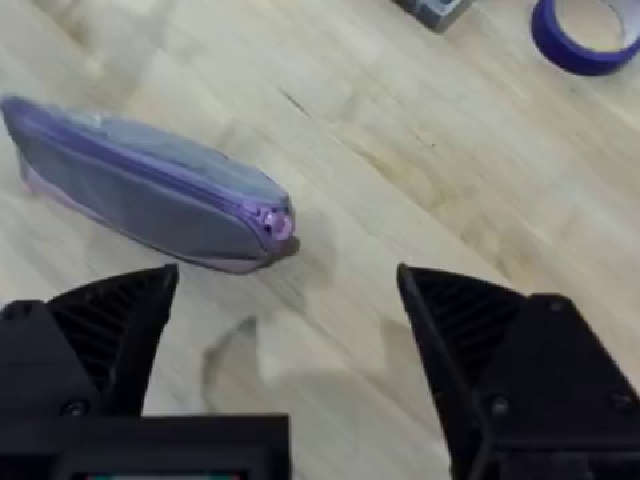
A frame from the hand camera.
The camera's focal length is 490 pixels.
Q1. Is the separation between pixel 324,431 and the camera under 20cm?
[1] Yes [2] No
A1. [2] No

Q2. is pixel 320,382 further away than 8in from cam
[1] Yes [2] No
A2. [1] Yes

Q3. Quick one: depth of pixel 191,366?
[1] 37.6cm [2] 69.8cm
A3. [1] 37.6cm

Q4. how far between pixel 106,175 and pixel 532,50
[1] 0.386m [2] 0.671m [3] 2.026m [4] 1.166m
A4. [1] 0.386m

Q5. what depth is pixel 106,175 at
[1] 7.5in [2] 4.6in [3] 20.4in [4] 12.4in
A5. [4] 12.4in

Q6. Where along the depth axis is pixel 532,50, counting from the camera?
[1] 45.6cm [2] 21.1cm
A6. [1] 45.6cm

